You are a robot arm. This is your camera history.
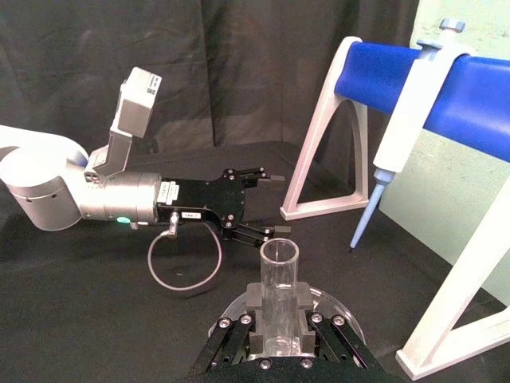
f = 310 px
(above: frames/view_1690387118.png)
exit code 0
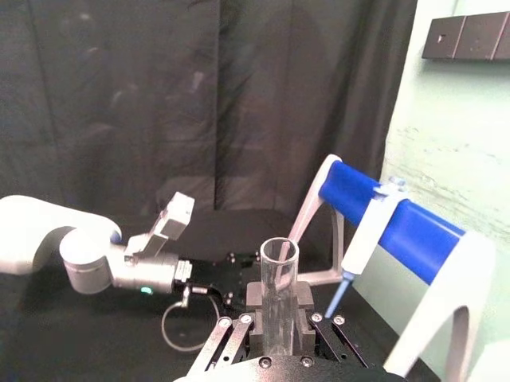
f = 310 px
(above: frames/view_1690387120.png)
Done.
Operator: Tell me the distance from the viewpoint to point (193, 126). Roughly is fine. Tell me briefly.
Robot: I'd say 0.78 meters.
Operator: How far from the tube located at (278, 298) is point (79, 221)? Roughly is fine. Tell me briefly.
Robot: I get 0.38 meters.
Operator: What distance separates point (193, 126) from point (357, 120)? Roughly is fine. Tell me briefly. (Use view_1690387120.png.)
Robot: Best guess: 0.45 meters.
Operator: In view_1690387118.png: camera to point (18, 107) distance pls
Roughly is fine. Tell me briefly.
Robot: I'd estimate 0.62 meters.
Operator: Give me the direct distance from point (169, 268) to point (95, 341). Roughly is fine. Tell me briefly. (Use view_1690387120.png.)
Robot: Around 0.17 meters.
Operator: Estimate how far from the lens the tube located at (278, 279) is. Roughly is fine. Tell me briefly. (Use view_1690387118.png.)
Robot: Depth: 0.14 meters.
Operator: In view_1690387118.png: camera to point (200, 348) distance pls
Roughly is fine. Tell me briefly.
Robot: Point (200, 348) sits about 0.32 meters away.
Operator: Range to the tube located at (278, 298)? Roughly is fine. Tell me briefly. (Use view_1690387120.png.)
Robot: Around 0.16 meters.
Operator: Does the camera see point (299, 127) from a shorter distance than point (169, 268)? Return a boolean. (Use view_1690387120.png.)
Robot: False
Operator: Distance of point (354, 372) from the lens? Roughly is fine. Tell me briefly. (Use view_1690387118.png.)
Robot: 0.10 meters from the camera.
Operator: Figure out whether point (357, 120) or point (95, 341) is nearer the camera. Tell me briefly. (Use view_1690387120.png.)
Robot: Looks like point (95, 341).
